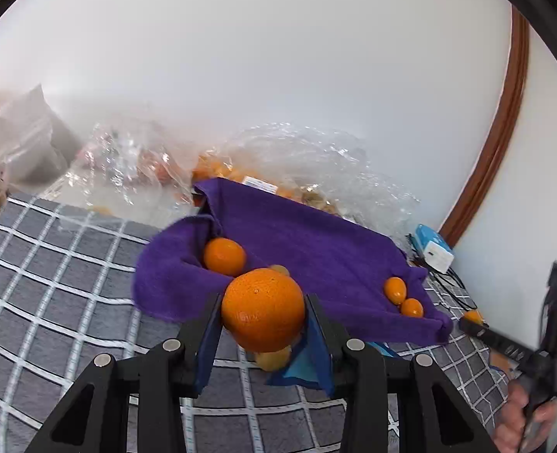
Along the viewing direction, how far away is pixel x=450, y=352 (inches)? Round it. 10 inches.
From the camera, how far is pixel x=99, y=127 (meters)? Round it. 0.26 meters.
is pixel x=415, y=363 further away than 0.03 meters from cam Yes.
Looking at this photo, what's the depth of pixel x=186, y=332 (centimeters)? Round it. 8 centimeters.
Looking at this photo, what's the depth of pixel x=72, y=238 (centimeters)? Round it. 17 centimeters.
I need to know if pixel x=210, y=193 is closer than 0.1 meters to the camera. No.
